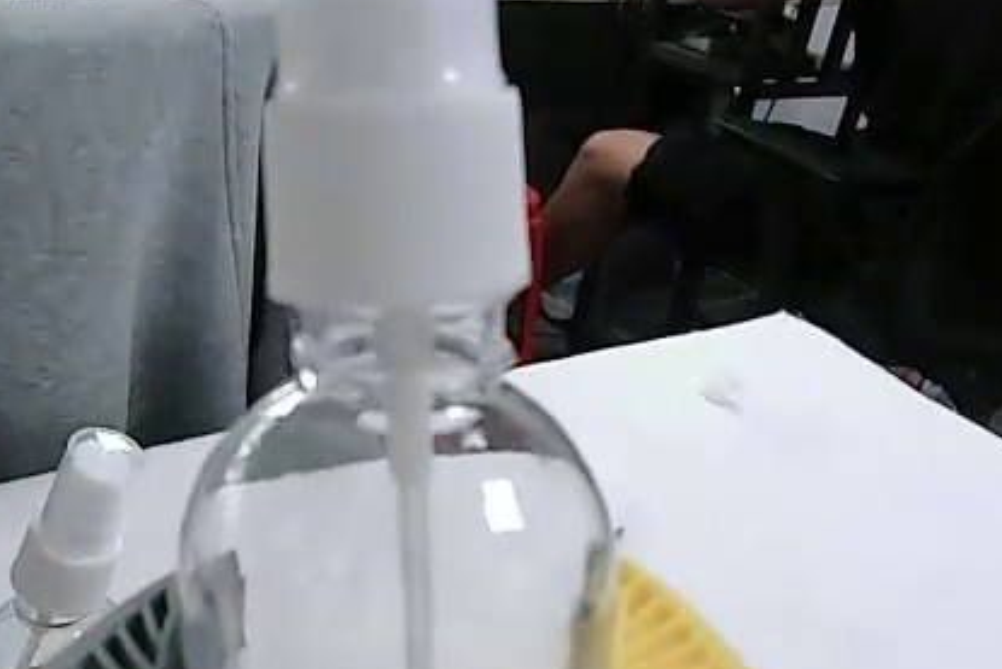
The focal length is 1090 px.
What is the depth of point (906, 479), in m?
0.516
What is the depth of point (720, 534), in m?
0.472
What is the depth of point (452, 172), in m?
0.084
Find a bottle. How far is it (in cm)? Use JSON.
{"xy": [63, 563], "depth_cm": 27.6}
